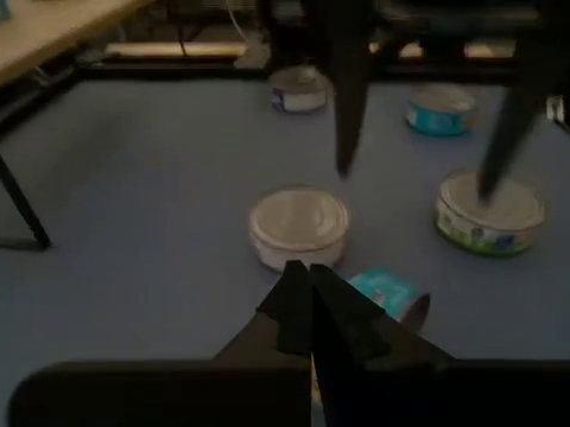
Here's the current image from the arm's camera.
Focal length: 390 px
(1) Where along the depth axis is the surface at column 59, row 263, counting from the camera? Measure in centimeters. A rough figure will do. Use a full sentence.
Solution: Relative to the camera, the surface at column 59, row 263 sits at a depth of 33 cm.
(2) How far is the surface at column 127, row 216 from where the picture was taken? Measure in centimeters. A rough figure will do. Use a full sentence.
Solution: Relative to the camera, the surface at column 127, row 216 sits at a depth of 38 cm.
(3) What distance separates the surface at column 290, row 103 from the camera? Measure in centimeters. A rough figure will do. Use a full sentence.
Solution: The camera depth at the surface at column 290, row 103 is 53 cm.
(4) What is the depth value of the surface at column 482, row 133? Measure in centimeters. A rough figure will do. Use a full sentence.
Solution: From where the picture was taken, the surface at column 482, row 133 is about 48 cm away.
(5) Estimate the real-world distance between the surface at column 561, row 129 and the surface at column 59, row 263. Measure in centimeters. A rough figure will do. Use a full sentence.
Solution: The direct distance between the surface at column 561, row 129 and the surface at column 59, row 263 works out to 57 cm.
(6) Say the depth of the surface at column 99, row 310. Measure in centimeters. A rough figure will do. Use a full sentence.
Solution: In this image, the depth of the surface at column 99, row 310 is roughly 29 cm.
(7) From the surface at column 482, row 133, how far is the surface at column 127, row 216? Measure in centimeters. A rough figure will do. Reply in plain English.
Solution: Straight-line distance, the surface at column 482, row 133 to the surface at column 127, row 216: 42 cm.
